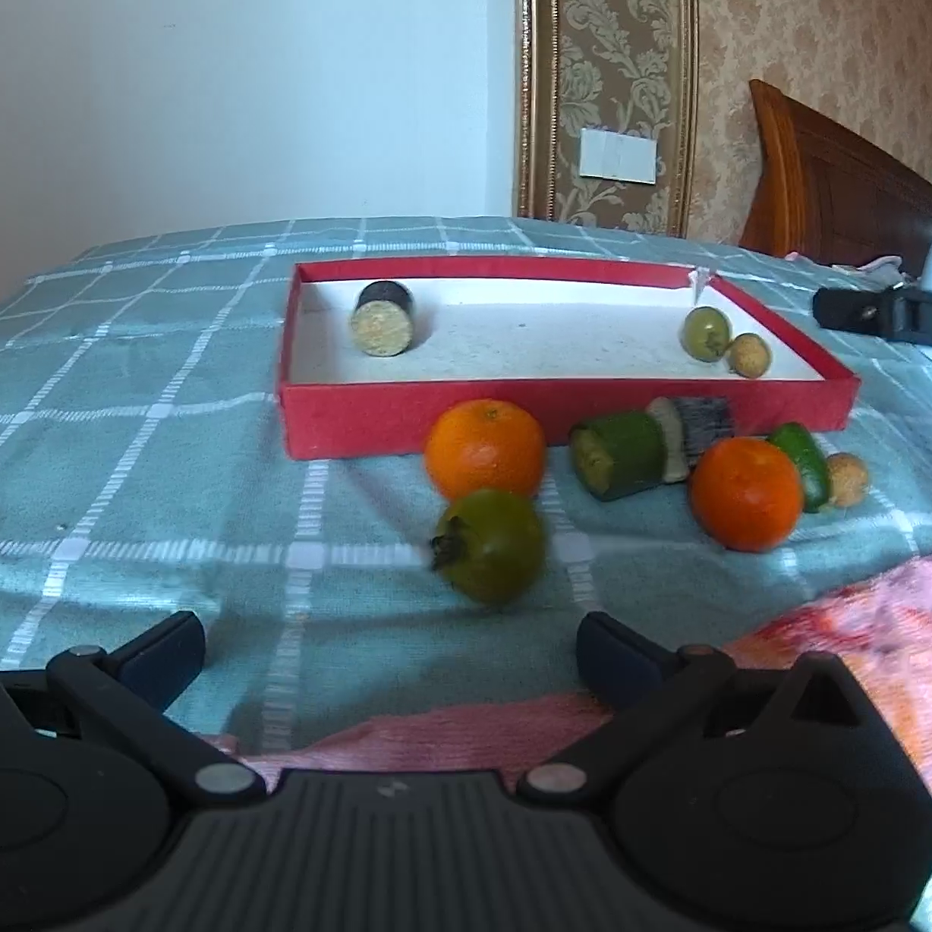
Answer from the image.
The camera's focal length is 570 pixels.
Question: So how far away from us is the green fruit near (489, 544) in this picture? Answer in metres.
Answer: about 0.155 metres

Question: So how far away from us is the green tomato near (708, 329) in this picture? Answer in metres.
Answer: about 0.299 metres

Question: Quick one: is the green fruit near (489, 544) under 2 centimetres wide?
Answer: no

